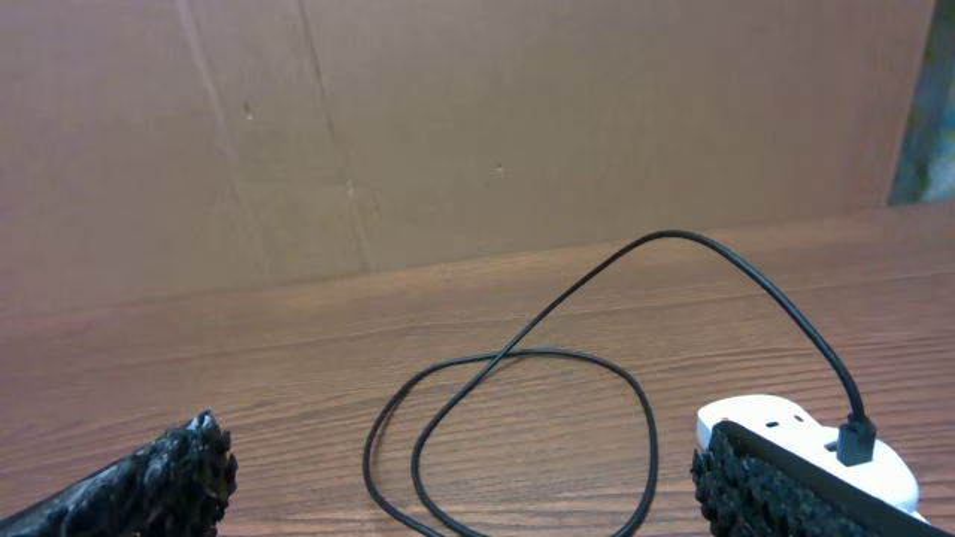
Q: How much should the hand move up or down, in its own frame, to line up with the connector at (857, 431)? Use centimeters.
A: down by 8.5 centimeters
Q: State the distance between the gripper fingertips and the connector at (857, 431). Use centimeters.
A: 21.3 centimeters
